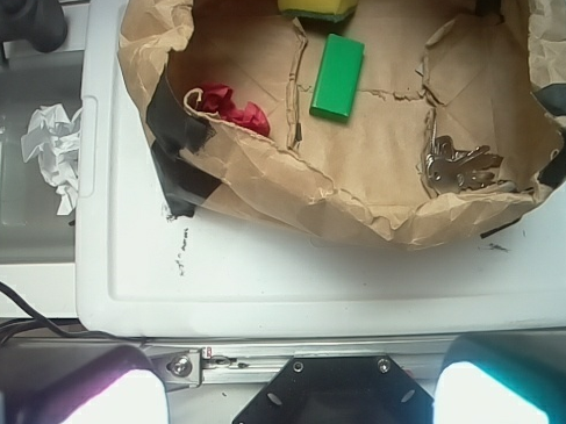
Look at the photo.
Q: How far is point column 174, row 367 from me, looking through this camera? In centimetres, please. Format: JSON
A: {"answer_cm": 27.5}
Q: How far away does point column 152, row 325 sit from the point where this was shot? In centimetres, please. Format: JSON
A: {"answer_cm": 27.9}
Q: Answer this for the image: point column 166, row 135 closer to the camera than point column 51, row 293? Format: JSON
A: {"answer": true}
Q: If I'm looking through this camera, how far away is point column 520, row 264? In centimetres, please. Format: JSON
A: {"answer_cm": 27.8}
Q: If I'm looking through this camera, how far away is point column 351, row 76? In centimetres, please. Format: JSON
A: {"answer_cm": 29.0}
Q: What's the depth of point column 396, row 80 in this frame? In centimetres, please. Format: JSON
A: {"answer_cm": 30.3}
